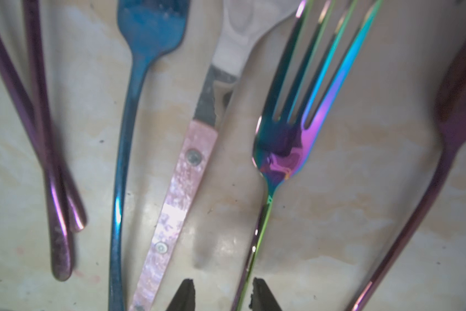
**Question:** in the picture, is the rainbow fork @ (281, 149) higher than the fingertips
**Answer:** Yes.

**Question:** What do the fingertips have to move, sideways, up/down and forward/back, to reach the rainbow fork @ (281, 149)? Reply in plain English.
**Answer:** 0.7in right, 2.3in up and 0.5in forward from the fingertips.

